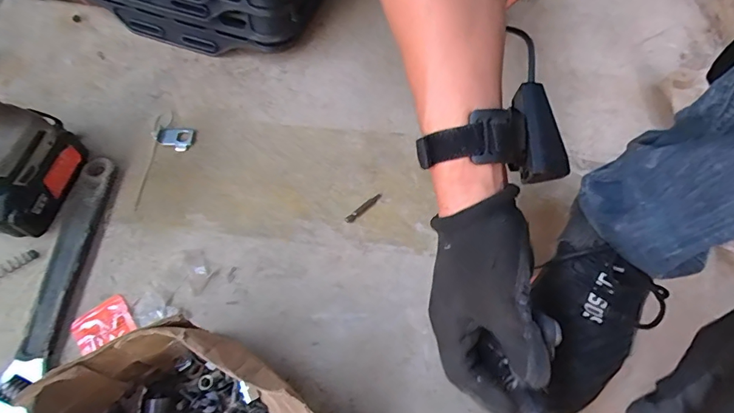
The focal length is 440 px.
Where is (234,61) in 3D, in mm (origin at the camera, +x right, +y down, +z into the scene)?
(-174, -191, 575)

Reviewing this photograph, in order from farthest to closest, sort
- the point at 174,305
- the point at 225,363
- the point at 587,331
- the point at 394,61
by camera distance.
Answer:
1. the point at 394,61
2. the point at 174,305
3. the point at 587,331
4. the point at 225,363

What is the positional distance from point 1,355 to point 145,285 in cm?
13.3

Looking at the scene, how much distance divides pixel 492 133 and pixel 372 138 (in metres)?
0.255

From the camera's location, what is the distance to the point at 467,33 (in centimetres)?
28.4

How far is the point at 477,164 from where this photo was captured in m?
0.287

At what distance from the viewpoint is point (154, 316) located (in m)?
0.413

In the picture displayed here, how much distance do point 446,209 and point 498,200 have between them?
34 millimetres

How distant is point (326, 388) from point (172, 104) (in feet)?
1.259

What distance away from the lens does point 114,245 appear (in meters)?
0.447

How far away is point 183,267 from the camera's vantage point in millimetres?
439

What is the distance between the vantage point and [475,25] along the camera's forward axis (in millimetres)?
286

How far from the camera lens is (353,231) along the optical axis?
1.542 ft

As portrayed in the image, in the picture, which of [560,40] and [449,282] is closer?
[449,282]

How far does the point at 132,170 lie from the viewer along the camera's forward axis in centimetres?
48.9

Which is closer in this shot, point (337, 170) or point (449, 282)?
point (449, 282)

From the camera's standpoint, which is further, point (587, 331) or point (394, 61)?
point (394, 61)

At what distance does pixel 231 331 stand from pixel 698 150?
386 millimetres

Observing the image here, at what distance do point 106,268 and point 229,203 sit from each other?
134 mm

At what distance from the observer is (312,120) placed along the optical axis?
0.535 m

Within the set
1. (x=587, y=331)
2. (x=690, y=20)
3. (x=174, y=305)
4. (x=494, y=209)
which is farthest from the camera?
(x=690, y=20)

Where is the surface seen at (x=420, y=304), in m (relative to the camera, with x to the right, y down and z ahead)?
(0.052, 0.096, 0.431)

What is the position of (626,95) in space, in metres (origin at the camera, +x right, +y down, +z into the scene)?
(0.340, -0.145, 0.573)
